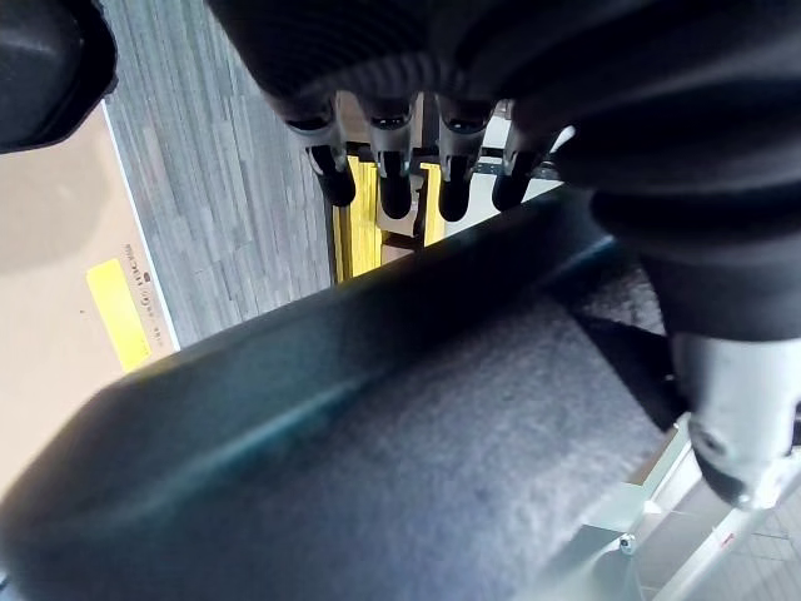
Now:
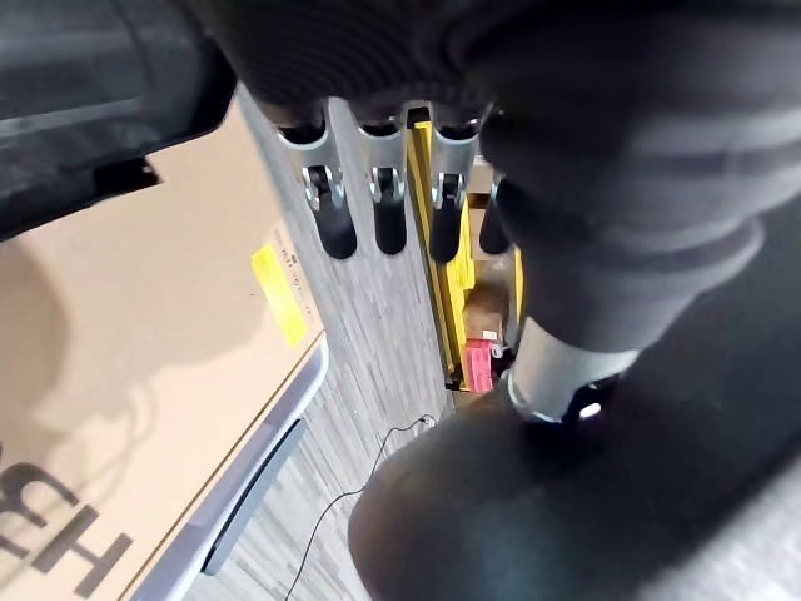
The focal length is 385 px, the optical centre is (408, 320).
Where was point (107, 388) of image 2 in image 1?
out of view
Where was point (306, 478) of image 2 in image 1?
hidden
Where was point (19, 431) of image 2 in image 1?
out of view
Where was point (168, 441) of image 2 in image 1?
out of view
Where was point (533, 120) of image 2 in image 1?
on the gripper
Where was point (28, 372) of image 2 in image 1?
out of view
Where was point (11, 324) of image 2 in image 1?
out of view
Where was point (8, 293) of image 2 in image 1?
out of view
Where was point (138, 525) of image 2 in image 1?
out of view
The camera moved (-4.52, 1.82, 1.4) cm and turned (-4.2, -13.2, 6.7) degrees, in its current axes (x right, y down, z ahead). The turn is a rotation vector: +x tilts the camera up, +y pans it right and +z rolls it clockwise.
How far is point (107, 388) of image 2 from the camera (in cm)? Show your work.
In image 1: out of view, so can't triangulate
Estimated depth ≈ 20.2 cm
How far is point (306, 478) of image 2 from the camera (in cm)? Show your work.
In image 1: hidden, so can't triangulate
Estimated depth ≈ 117.6 cm
